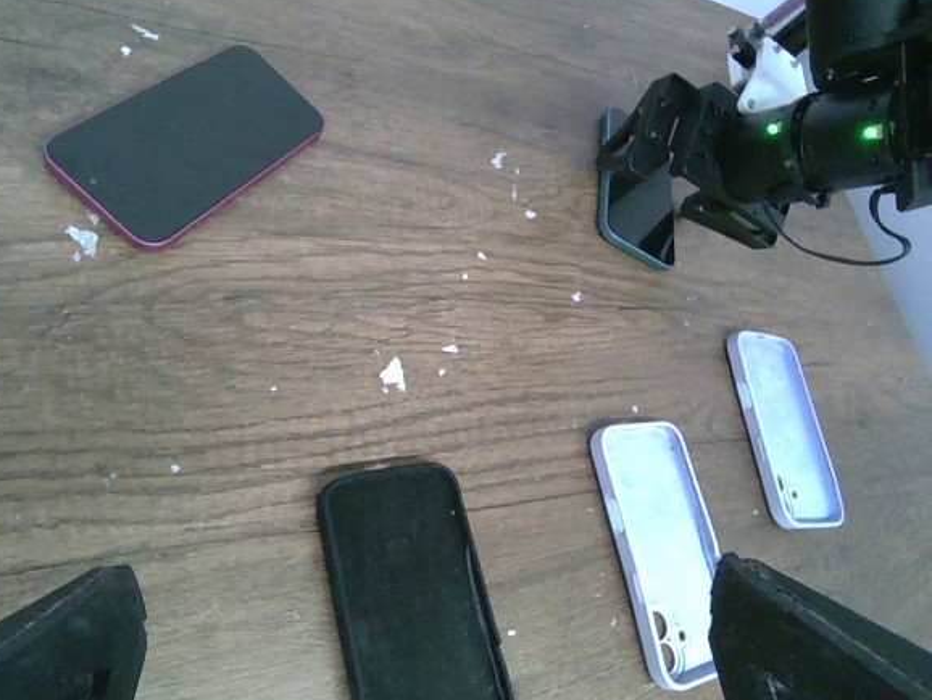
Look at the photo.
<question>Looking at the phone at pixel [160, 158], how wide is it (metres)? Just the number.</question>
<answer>0.073</answer>
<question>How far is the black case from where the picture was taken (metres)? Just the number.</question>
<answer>0.295</answer>
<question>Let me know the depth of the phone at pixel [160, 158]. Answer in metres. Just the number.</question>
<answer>0.317</answer>
